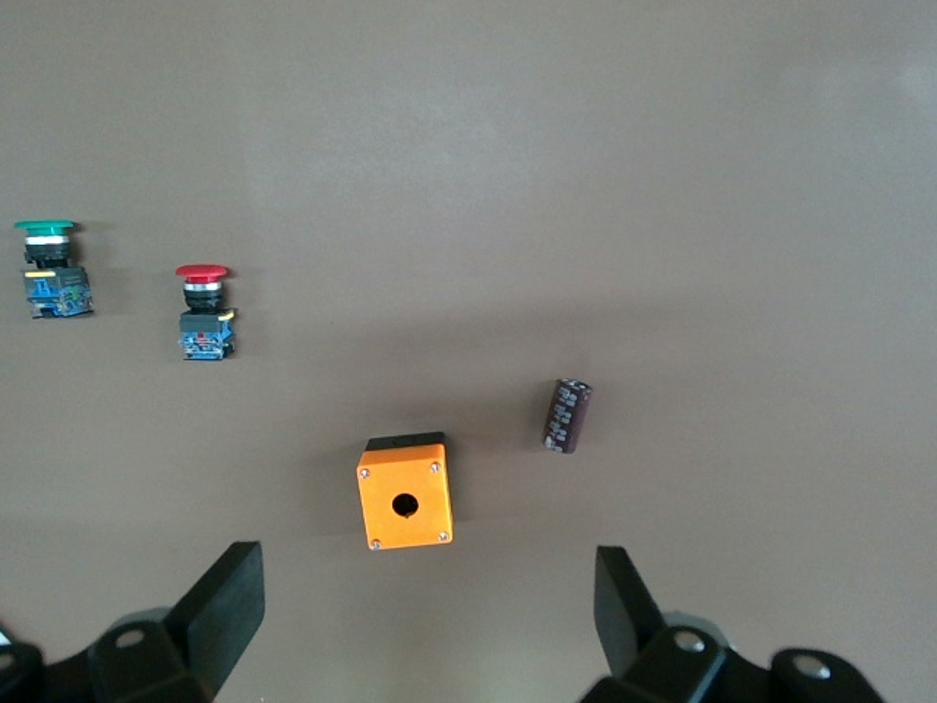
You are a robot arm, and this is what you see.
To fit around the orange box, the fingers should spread 7 cm.
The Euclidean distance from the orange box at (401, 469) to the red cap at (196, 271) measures 23 cm.
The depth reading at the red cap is 46 cm.
